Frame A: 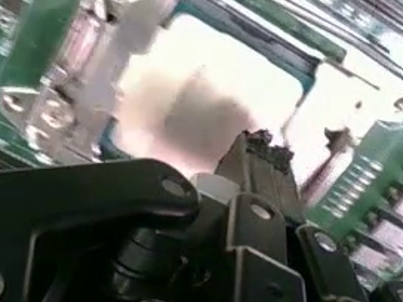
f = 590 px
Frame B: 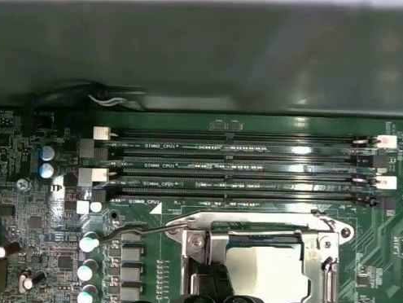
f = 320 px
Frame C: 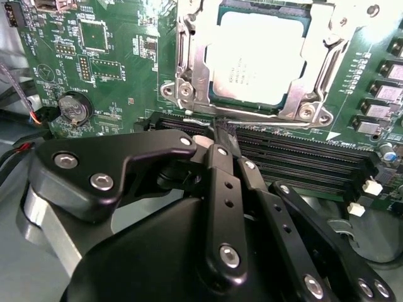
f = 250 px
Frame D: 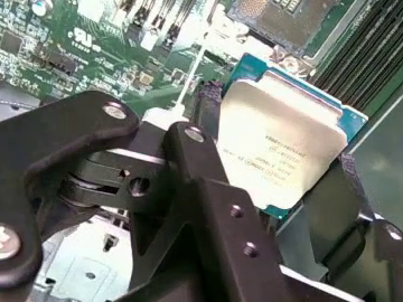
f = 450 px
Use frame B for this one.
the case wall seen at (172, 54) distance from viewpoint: 9 cm
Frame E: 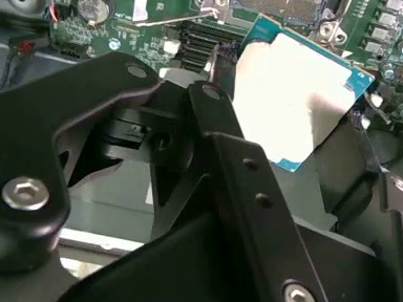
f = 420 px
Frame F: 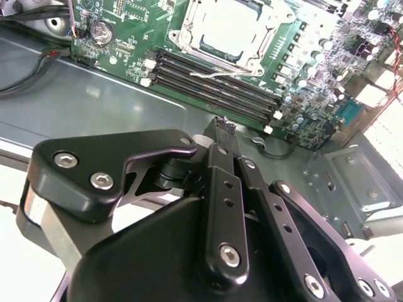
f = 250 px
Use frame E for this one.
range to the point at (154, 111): 11 cm
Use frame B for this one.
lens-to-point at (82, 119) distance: 17 cm
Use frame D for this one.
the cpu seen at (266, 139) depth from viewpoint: 15 cm
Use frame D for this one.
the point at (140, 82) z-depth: 29 cm
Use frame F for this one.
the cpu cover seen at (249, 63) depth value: 25 cm
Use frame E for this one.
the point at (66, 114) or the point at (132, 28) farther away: The point at (132, 28)
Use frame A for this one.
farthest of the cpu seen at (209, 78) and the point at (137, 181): The cpu seen at (209, 78)
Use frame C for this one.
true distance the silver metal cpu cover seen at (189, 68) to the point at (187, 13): 3 cm
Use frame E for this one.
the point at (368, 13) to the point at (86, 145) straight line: 22 cm
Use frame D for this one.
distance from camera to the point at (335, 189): 14 cm
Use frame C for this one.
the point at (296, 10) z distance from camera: 11 cm
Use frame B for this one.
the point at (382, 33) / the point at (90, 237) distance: 15 cm
